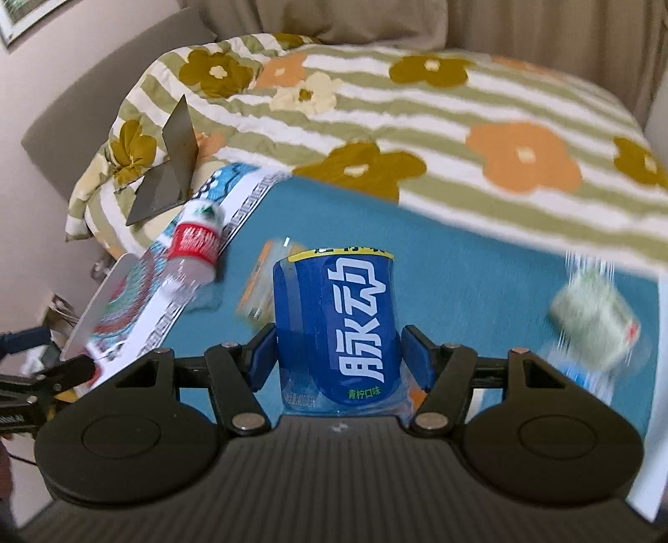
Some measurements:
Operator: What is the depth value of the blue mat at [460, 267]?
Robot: approx. 30.1 cm
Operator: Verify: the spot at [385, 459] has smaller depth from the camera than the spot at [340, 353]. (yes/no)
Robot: yes
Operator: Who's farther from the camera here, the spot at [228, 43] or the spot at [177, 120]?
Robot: the spot at [228, 43]
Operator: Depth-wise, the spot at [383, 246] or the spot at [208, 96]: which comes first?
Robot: the spot at [383, 246]
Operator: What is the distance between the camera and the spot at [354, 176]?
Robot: approx. 67.3 cm
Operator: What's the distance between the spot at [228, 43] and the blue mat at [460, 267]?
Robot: approx. 146.1 cm
